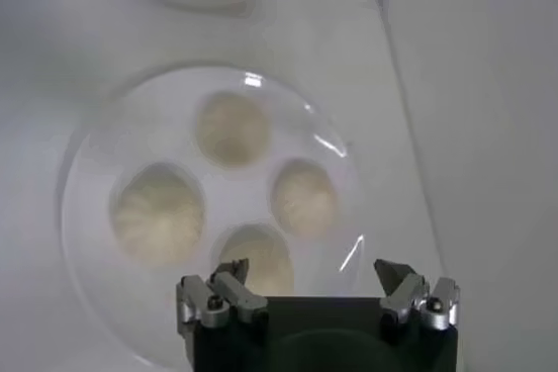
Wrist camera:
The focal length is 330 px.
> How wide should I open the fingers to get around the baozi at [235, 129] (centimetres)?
8.3
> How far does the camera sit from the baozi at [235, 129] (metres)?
0.369
